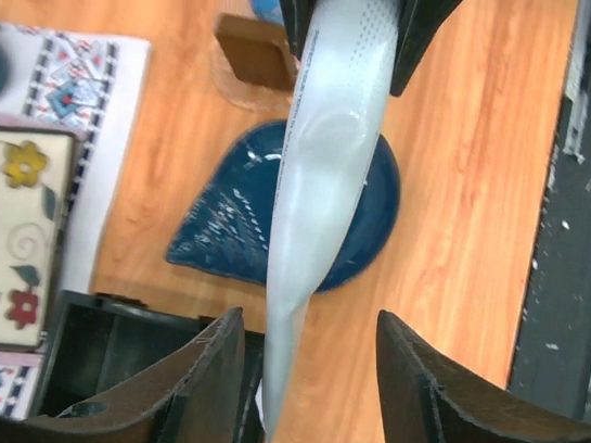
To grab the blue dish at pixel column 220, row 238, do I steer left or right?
left

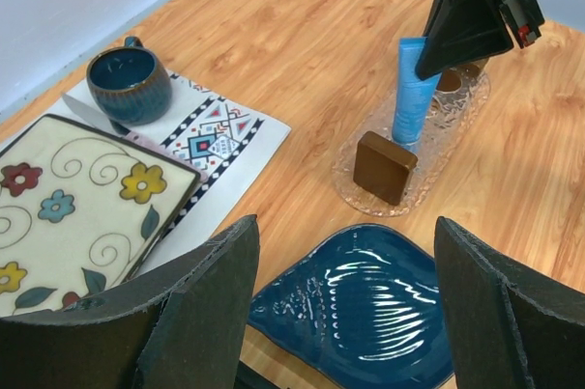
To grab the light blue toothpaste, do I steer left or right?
right

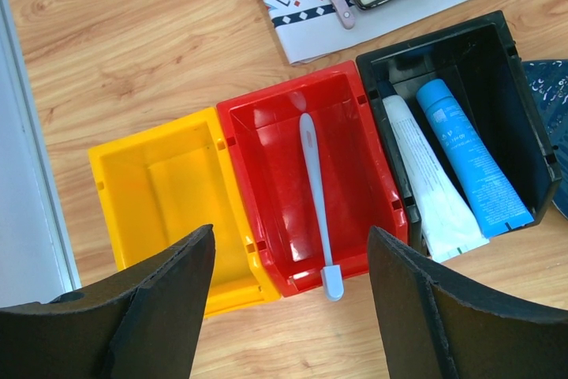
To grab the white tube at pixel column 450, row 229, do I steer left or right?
right

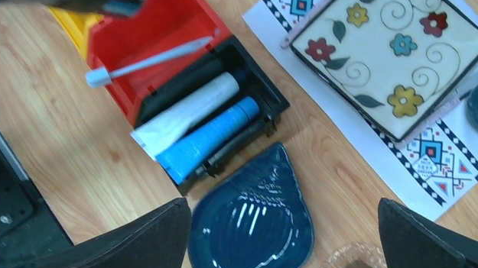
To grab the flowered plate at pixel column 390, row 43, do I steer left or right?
right

